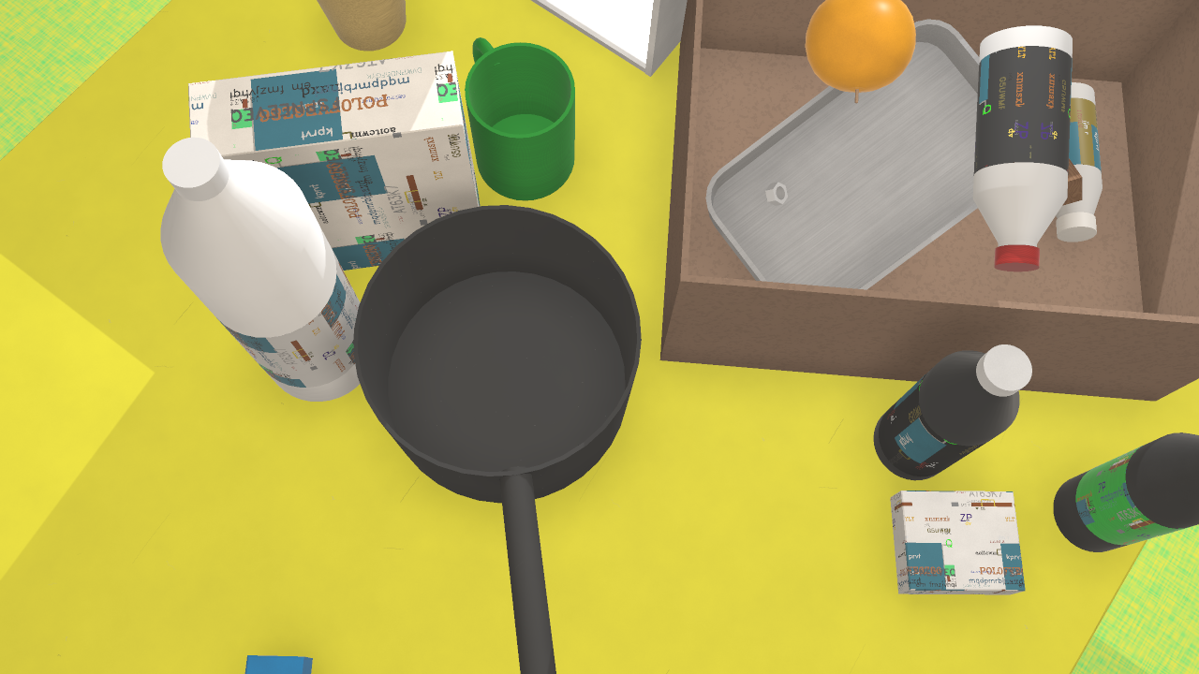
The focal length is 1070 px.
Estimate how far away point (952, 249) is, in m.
0.897
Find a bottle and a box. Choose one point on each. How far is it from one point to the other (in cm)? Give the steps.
Bottle: at (1022, 138), depth ~ 74.3 cm
Box: at (956, 543), depth ~ 78.9 cm
Difference in the image plane ~ 29.2 cm
Depth difference = 78.9 - 74.3 = 4.6 cm
Distance = sqrt(difference in the image plane**2 + depth difference**2) = sqrt(29.2**2 + 4.6**2) = 29.6 cm
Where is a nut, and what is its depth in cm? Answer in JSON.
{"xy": [779, 193], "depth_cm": 87.0}
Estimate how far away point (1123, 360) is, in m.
0.778
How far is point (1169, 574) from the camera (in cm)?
151.6
